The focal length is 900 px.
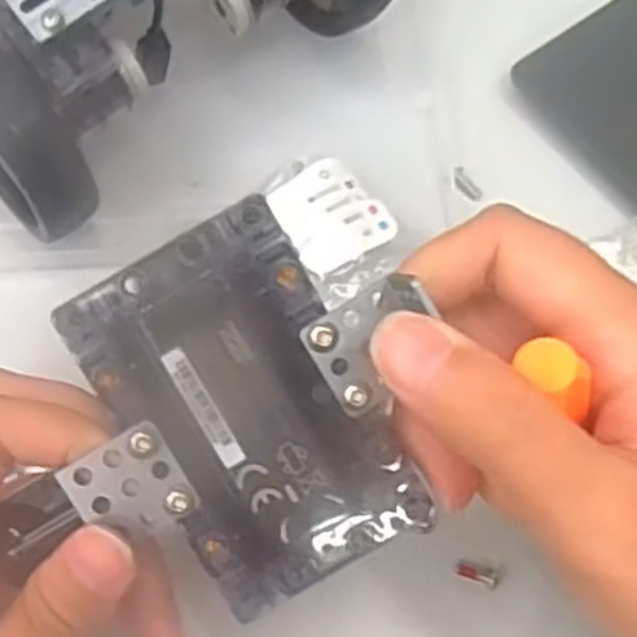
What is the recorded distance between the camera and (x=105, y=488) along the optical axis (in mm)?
203

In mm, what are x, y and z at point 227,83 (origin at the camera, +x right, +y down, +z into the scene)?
(-37, -91, 365)

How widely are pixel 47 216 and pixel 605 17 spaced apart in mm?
234

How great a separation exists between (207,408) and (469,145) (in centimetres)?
19.3

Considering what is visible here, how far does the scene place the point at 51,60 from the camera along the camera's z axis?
29.0 cm

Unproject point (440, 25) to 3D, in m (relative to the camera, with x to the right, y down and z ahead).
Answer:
(0.048, -0.117, 0.382)

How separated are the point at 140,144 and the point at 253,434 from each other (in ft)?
0.572

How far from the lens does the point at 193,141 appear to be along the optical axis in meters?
0.355

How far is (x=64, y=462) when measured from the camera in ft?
0.665

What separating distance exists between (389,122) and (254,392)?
0.613 ft

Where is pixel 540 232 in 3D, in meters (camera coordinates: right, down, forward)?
(0.047, -0.018, 0.202)

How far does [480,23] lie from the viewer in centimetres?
38.2

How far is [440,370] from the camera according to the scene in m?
0.178

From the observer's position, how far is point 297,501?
213 millimetres

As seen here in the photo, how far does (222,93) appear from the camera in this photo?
0.363m

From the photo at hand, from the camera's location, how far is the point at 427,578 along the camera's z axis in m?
0.285
